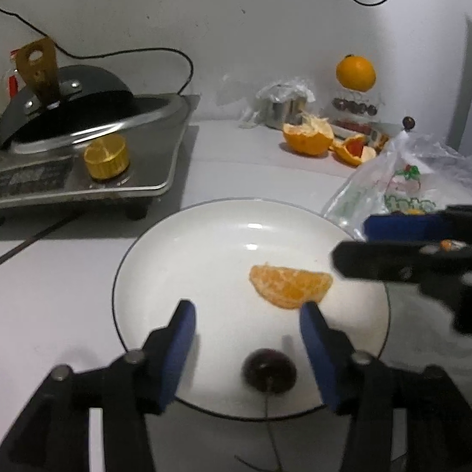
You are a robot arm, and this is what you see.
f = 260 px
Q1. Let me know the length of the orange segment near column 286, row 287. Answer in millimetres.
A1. roughly 52 millimetres

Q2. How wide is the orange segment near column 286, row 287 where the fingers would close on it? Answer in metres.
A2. roughly 0.027 metres

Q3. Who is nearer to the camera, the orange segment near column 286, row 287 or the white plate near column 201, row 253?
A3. the orange segment

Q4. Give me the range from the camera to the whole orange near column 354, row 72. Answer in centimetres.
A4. roughly 45.2 centimetres

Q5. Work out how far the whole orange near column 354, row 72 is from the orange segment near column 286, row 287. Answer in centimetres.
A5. roughly 54.2 centimetres

